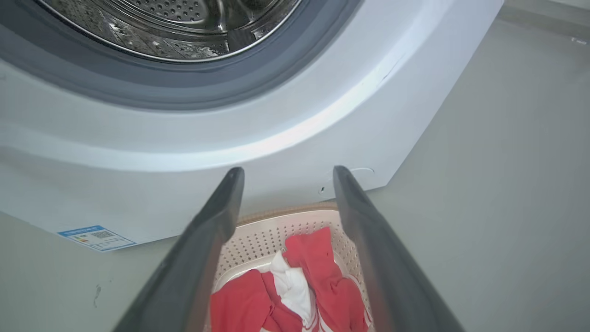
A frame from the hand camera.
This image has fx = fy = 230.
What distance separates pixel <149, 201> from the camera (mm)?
331 mm
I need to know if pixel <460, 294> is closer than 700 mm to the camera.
yes
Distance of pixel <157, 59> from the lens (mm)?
272 mm
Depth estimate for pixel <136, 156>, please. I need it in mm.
275 mm
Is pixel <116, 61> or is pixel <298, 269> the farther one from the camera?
pixel <298, 269>
